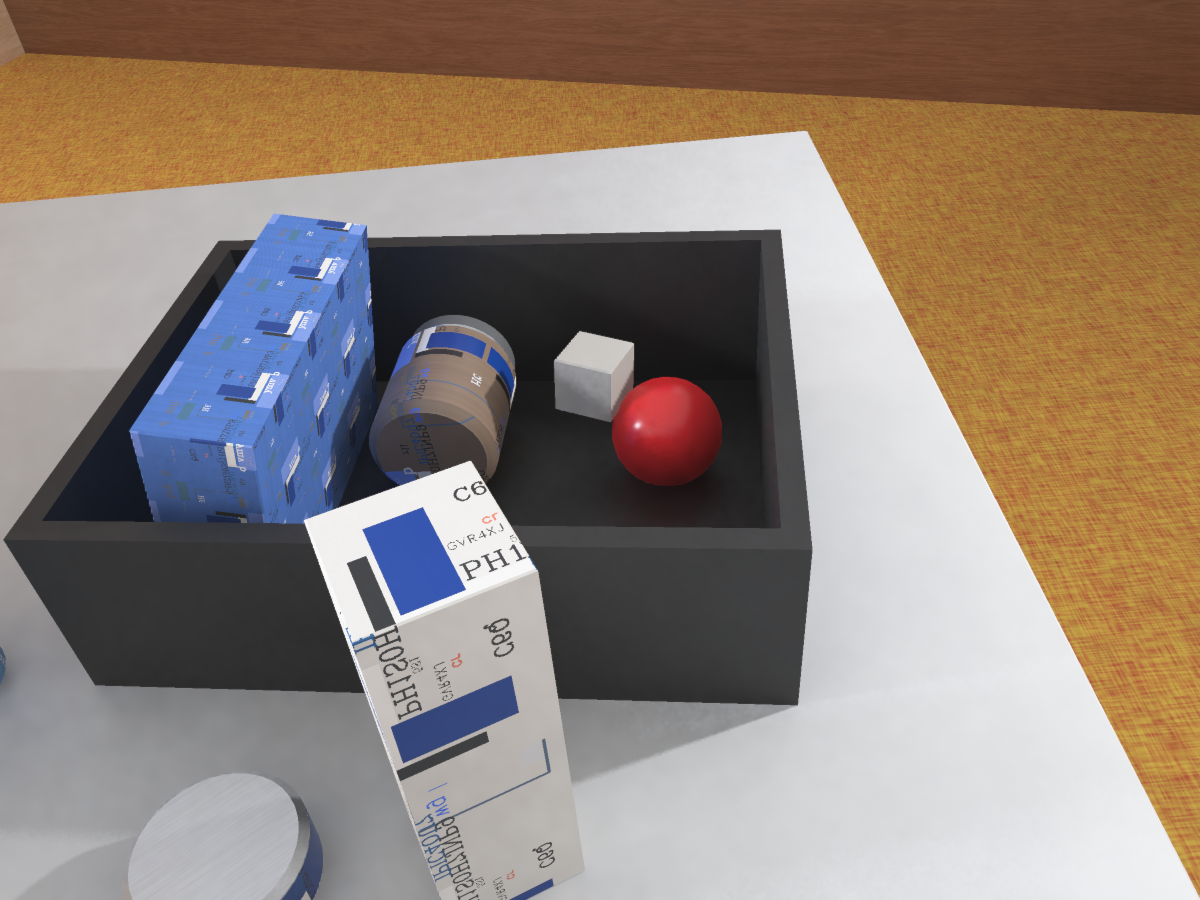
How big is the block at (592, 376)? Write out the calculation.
Actual span ≈ 5.2 cm
Endpoints: (584, 415), (601, 336)
Apparent span = sqrt((601 - 584)^2 + (415 - 336)^2) = 81 px
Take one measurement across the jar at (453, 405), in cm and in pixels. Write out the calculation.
Actual span ≈ 8.0 cm
Endpoints: (386, 389), (507, 418)
Apparent span = sqrt((507 - 386)^2 + (418 - 389)^2) = 124 px
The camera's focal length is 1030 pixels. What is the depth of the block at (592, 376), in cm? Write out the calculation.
Distance from the camera = focal length * actual span / apparent span = 1030 * 5.2 / 81 = 66.1 cm
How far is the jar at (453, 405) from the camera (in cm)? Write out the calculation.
Distance from the camera = focal length * actual span / apparent span = 1030 * 8.0 / 124 = 66.5 cm
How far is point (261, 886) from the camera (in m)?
0.461
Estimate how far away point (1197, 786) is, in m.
1.441
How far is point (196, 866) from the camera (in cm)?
47.0
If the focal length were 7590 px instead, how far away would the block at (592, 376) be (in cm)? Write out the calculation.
Distance from the camera = focal length * actual span / apparent span = 7590 * 5.2 / 81 = 487.3 cm
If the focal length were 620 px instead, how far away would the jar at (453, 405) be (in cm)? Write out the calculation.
Distance from the camera = focal length * actual span / apparent span = 620 * 8.0 / 124 = 40.0 cm
